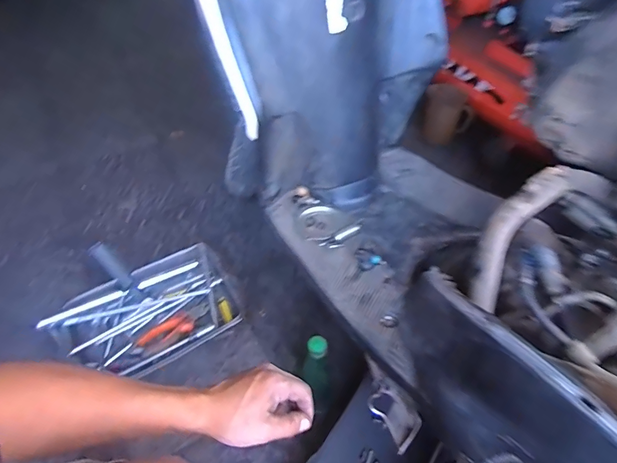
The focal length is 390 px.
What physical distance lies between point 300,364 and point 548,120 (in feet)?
2.039

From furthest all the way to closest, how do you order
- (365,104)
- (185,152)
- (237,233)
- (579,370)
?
(185,152) → (237,233) → (365,104) → (579,370)

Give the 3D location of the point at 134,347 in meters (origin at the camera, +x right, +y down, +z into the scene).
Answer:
(-0.351, 0.235, 0.798)

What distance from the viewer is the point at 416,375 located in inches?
18.49

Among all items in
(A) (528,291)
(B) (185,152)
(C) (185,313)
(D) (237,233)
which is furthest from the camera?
(B) (185,152)

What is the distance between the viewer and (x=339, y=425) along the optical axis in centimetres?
73.3

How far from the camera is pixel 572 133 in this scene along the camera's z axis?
0.460 m

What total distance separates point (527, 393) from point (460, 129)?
996mm

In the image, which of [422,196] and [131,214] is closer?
[422,196]

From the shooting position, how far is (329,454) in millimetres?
705

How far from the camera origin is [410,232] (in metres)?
0.693

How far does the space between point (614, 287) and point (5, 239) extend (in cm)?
124.2

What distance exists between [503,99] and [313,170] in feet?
2.323

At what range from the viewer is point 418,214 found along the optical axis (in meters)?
0.757

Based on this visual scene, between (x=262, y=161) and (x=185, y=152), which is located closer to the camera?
(x=262, y=161)

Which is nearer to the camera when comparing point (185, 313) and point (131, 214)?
point (185, 313)

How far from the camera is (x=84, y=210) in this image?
1.082 m

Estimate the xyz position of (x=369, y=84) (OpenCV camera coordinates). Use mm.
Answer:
(103, -247, 648)

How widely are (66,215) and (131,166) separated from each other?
0.235 metres

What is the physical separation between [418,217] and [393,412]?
368 mm

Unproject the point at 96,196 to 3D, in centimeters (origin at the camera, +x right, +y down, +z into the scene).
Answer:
(-59.8, -9.8, 111.6)

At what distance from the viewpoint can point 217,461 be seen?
69.6 cm

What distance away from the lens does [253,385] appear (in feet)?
1.398
